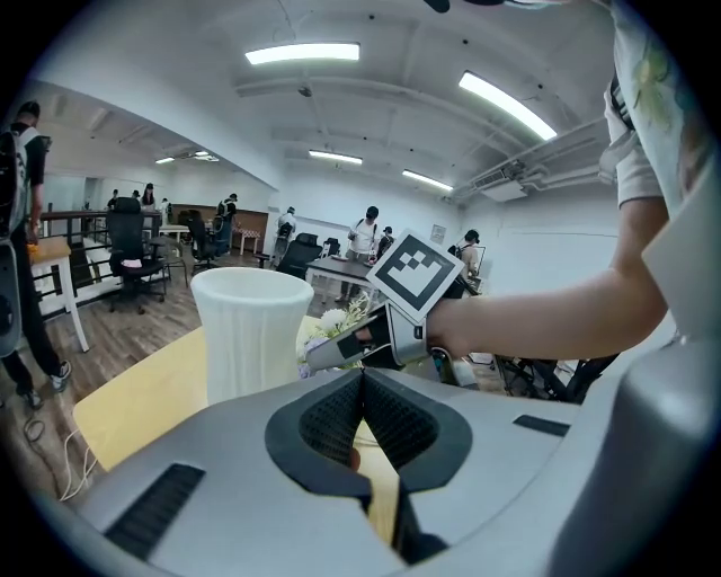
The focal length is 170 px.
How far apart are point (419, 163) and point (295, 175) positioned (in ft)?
13.05

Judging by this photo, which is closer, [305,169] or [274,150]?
[274,150]

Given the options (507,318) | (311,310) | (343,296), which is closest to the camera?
(507,318)

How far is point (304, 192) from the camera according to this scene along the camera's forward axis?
17.003 ft

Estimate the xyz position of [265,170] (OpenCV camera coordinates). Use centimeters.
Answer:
(-265.2, -324.9, 393.9)

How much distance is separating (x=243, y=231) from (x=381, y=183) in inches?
197.95

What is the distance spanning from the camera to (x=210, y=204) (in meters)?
4.94

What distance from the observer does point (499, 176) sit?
2583 millimetres

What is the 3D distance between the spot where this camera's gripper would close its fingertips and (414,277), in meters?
0.08

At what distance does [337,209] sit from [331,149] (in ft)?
6.06

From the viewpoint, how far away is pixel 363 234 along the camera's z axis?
2726mm

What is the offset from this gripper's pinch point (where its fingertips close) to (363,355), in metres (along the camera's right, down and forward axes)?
(-0.004, 0.019, 0.059)

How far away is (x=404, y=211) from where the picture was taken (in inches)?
209.72

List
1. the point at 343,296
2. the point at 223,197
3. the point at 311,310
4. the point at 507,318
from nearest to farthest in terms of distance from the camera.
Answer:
the point at 507,318, the point at 311,310, the point at 343,296, the point at 223,197

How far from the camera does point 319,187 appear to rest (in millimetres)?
5156

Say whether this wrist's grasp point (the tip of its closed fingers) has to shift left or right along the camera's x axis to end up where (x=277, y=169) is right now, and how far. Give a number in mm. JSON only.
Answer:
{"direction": "left", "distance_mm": 2580}

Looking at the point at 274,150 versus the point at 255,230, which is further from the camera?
the point at 255,230

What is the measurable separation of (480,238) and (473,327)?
18.017 ft

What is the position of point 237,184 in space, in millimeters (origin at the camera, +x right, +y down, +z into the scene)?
(-4425, -3680, 4885)

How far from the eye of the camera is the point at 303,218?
543.4cm

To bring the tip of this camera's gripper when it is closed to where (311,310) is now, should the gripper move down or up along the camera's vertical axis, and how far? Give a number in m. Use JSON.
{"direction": "down", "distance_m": 0.317}

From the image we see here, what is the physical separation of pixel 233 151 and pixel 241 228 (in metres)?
3.39

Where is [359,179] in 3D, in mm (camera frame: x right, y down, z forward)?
(20, -3483, 5099)

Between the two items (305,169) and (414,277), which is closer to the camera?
(414,277)

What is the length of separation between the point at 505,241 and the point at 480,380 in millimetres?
3435

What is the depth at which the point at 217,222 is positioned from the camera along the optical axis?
3.88 meters

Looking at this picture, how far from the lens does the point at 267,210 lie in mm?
5225
